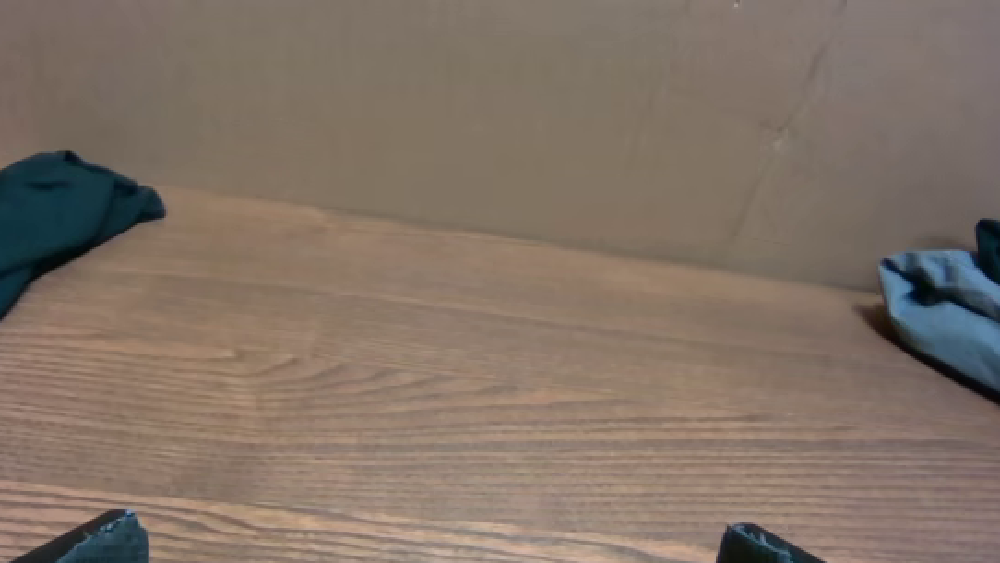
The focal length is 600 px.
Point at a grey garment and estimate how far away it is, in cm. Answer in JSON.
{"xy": [956, 312], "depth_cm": 53.8}
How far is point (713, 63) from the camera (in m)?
0.55
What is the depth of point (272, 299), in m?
0.44
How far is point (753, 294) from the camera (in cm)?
61.4
